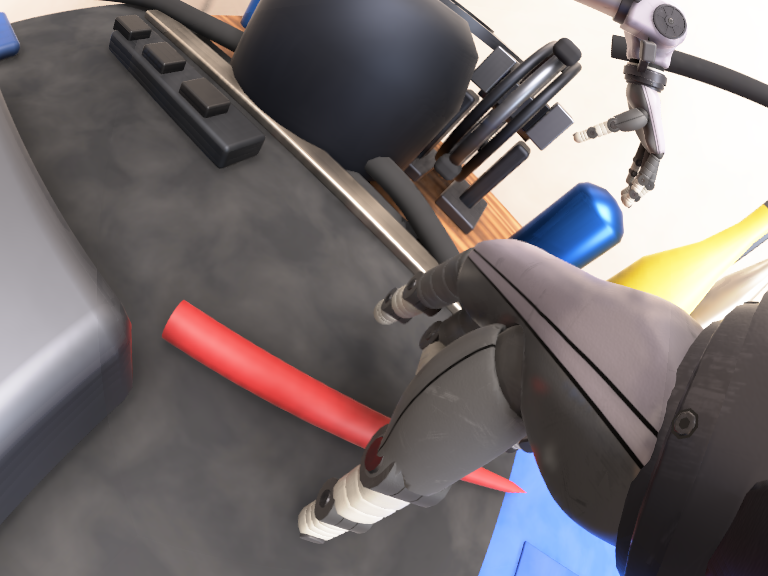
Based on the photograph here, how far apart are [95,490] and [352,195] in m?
0.241

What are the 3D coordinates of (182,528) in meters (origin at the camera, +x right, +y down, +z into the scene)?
(-0.080, 0.095, 0.107)

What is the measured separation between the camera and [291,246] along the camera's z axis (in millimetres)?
218

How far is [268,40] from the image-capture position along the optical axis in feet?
0.728

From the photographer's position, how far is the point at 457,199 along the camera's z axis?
384 millimetres

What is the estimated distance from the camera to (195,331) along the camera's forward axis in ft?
0.451

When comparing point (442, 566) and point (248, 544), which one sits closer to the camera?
point (248, 544)

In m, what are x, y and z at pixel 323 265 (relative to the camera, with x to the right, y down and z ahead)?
(-0.038, -0.014, 0.226)

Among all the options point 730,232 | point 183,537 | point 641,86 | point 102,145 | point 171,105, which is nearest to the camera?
point 183,537

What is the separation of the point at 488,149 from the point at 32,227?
0.971ft

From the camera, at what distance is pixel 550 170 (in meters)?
0.968

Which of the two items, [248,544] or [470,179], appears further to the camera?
[470,179]

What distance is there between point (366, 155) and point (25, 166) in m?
0.248

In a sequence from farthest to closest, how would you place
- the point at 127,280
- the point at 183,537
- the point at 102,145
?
the point at 102,145 > the point at 127,280 > the point at 183,537

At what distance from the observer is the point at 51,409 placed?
61 millimetres

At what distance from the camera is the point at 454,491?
19.3 cm

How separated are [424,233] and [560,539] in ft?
0.903

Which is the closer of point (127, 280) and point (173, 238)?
point (127, 280)

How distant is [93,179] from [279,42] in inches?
6.33

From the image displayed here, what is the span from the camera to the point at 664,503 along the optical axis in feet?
0.099

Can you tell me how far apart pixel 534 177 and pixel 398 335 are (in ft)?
3.144

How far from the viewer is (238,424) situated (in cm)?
14.6

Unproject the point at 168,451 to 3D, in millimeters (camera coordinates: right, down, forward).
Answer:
(-88, 67, 121)
